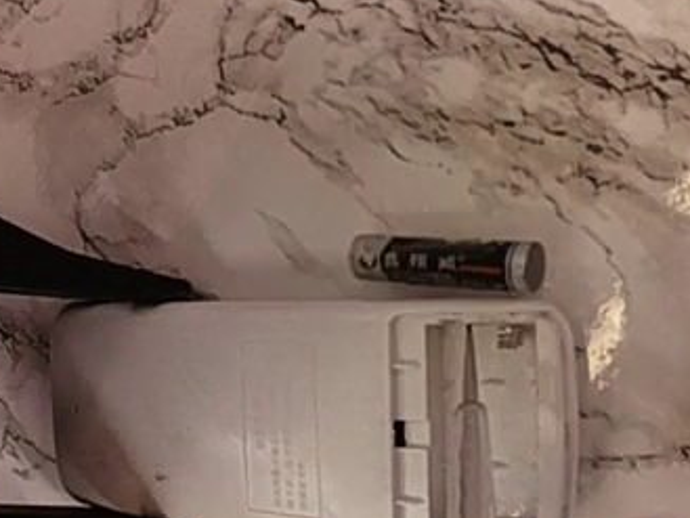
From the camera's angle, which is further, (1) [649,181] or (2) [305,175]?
(2) [305,175]

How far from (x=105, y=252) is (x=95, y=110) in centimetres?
4.2

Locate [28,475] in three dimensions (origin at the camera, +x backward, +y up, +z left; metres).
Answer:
(-0.215, -0.070, 0.105)

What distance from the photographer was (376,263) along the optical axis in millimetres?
160

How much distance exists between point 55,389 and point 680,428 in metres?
0.152

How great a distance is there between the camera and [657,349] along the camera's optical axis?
137 millimetres

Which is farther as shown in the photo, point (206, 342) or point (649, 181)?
point (206, 342)

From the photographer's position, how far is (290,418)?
0.148 m

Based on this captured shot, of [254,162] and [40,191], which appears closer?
[254,162]

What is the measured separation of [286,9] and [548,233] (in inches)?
3.39

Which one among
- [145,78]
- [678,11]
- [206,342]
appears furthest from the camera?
[145,78]

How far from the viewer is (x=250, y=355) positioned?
15.3cm

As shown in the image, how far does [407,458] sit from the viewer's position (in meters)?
0.139

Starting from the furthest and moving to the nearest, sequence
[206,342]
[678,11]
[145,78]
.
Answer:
[145,78] > [206,342] > [678,11]

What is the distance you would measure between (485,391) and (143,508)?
9.0 centimetres

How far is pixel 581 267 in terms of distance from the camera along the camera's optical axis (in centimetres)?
14.4

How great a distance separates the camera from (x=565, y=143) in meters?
0.145

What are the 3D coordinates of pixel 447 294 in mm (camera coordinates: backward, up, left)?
(-156, -8, -22)

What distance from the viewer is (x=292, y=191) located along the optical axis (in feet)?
0.567

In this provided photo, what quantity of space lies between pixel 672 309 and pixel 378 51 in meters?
0.088

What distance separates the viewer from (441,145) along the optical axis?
0.157 metres

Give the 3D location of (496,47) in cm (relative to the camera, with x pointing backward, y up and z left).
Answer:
(-15.2, 4.7, -3.3)
